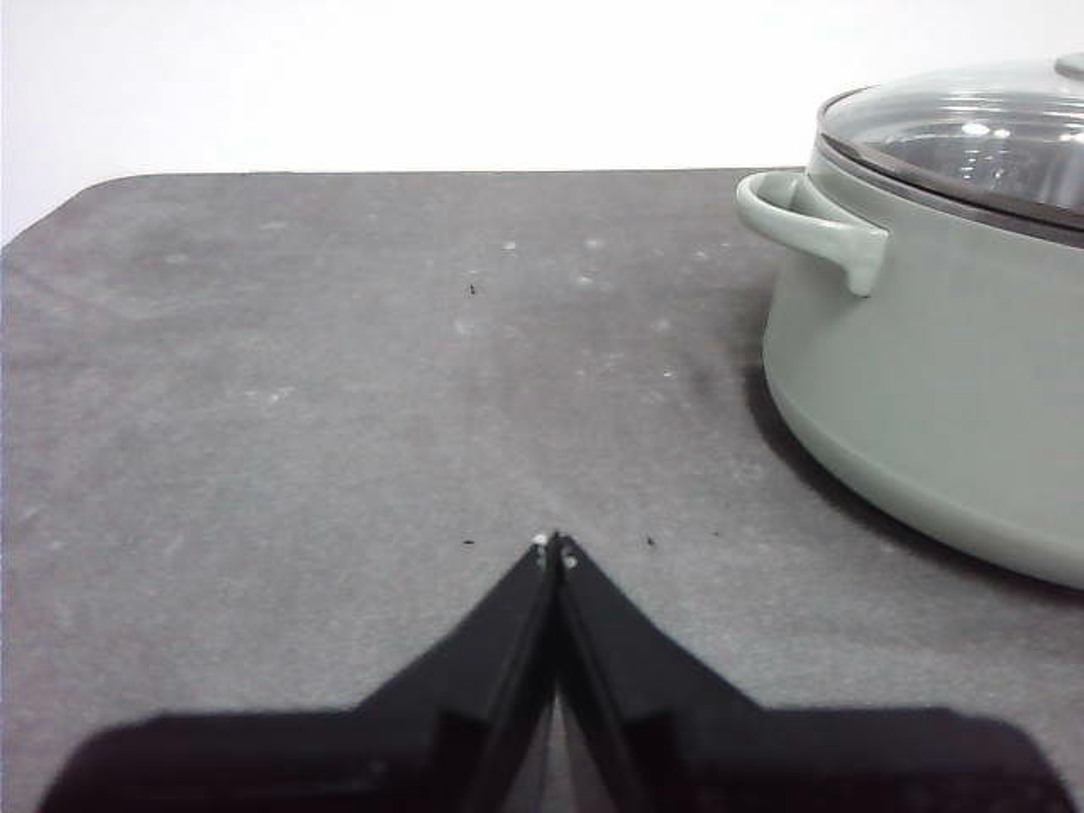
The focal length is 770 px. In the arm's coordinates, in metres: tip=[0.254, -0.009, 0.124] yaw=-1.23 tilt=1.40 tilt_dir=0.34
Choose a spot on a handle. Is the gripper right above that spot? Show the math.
Handle: pixel (817, 229)
Going straight down, the gripper lands: below the picture
Offset right in the picture ≈ 0.091 m
Offset up in the picture ≈ 0.161 m
Picture right, in the arm's axes = (cos(yaw), sin(yaw)) = (cos(-1.23), sin(-1.23)) = (0.334, -0.942)
Picture up, in the arm's axes = (-sin(yaw), cos(yaw)) = (0.942, 0.334)
Move = offset right * picture right + offset up * picture up = 0.091 * (0.334, -0.942) + 0.161 * (0.942, 0.334) = (0.182, -0.032) m
Target = tip + move = (0.254, -0.009) + (0.182, -0.032) = (0.436, -0.041) m
Length of the move = sqrt(0.182^2 + (-0.032)^2) = 0.185 m
Lined up (within 0.02 m)? 0.185 >= 0.02, so no
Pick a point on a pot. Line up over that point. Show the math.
Pot: pixel (932, 375)
Going straight down, the gripper lands: below the picture
Offset right in the picture ≈ 0.129 m
Offset up in the picture ≈ 0.131 m
Picture right, in the arm's axes = (cos(yaw), sin(yaw)) = (cos(-1.23), sin(-1.23)) = (0.334, -0.942)
Picture up, in the arm's axes = (-sin(yaw), cos(yaw)) = (0.942, 0.334)
Move = offset right * picture right + offset up * picture up = 0.129 * (0.334, -0.942) + 0.131 * (0.942, 0.334) = (0.166, -0.078) m
Target = tip + move = (0.254, -0.009) + (0.166, -0.078) = (0.420, -0.087) m
Length of the move = sqrt(0.166^2 + (-0.078)^2) = 0.183 m
Lined up to begin with (within 0.02 m)? 0.183 >= 0.02, so no
